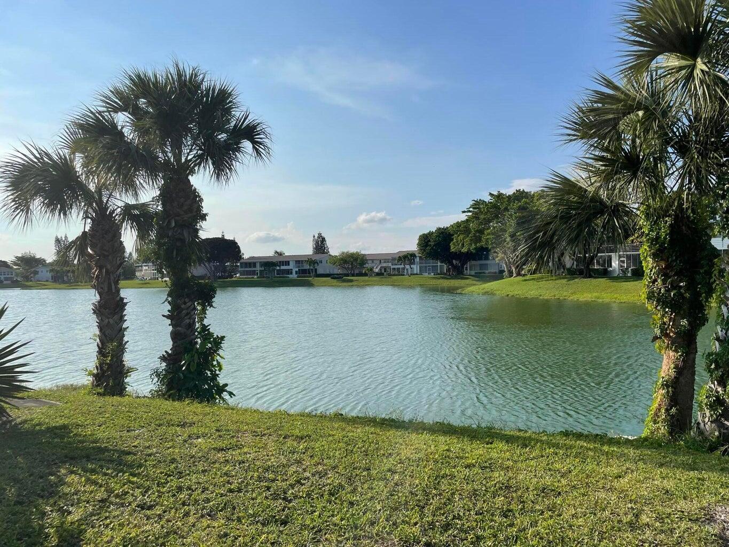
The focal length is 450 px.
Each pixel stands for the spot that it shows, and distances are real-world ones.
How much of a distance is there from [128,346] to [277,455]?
1654 cm

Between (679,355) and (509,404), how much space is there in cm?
453

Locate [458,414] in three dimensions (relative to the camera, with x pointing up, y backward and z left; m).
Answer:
(-3.12, -9.93, -2.08)

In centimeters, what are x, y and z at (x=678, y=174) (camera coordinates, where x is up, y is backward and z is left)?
(138, -626, -438)

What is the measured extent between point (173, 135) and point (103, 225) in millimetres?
2706

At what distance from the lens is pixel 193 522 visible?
363 cm

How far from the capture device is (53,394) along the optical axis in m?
9.01

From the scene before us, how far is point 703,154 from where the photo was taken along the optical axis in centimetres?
601

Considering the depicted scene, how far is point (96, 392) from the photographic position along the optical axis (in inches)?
380

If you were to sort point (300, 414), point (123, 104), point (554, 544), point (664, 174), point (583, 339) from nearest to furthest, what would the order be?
point (554, 544) → point (664, 174) → point (300, 414) → point (123, 104) → point (583, 339)

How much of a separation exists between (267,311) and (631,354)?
25705mm

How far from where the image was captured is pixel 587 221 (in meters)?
7.30

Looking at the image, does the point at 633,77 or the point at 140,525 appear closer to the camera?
the point at 140,525

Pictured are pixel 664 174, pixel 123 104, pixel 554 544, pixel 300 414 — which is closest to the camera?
pixel 554 544

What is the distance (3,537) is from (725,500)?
601 centimetres

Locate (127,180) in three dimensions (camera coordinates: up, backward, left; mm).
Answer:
(2013, -9734, 5139)

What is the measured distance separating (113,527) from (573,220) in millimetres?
7176

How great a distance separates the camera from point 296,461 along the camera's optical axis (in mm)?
4926

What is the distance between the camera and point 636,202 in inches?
277

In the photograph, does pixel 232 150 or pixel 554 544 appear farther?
pixel 232 150

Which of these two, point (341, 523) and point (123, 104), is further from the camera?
point (123, 104)

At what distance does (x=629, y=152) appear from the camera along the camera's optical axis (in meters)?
6.60

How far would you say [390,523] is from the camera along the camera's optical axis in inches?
143
